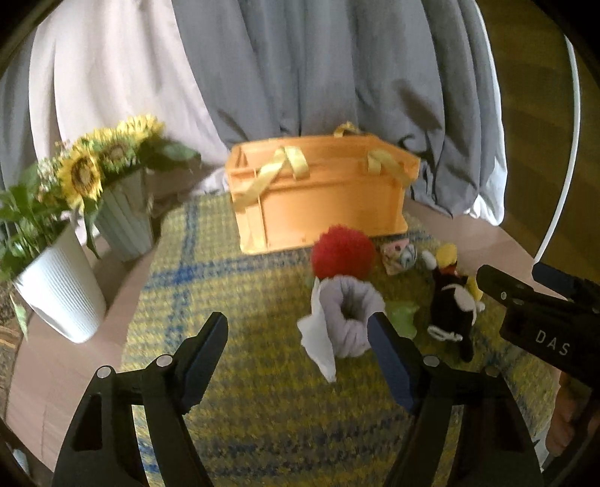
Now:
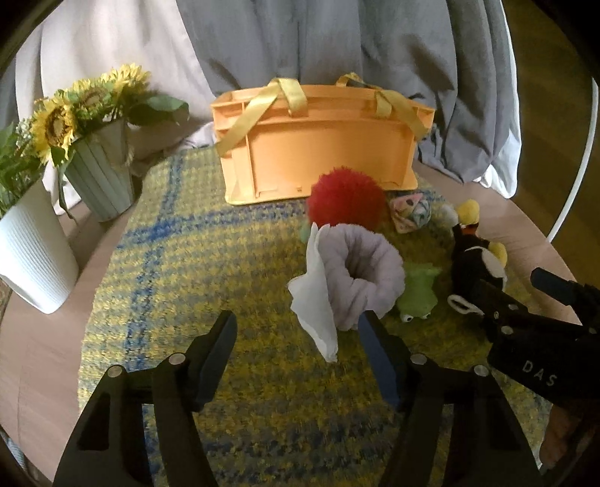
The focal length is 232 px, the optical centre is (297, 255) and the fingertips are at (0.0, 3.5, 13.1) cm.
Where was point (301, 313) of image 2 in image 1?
[308, 346]
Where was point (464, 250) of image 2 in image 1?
[441, 288]
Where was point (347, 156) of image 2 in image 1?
[343, 210]
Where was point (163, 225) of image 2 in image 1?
[186, 269]
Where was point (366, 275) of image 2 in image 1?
[358, 315]
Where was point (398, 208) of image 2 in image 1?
[388, 254]
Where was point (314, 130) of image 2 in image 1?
[315, 190]
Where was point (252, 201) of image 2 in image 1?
[264, 250]
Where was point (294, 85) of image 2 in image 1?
[298, 155]
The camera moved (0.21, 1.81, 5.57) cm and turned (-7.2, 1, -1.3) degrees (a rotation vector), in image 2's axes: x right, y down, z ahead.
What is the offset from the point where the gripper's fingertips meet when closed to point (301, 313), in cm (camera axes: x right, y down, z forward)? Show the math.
In image 1: (308, 346)
Lens distortion: small
With the camera's turn undone = (308, 346) rotated by (7.2, -1, 1.3) degrees = (302, 314)
Shift in x = 302 − 301 = 1 px, too small to triangulate
Estimated depth ≈ 12.3 cm
Right of the camera ≈ 0.3 cm
Down from the camera ≈ 3.2 cm
Offset = (right, down, depth) − fingertips = (0.3, 3.2, 12.3) − (0.0, 3.5, 13.1) = (0.3, -0.3, -0.8) cm
Between the fingers? yes
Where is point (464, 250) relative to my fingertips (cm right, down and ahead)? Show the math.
In image 1: (441, 288)
Lens distortion: too large to triangulate
Estimated depth ≈ 17.7 cm
Right of the camera ≈ 15.8 cm
Down from the camera ≈ -0.4 cm
Offset = (right, down, depth) − fingertips = (15.8, -0.4, 17.7) − (0.0, 3.5, 13.1) = (15.8, -3.9, 4.6) cm
Between the fingers? no
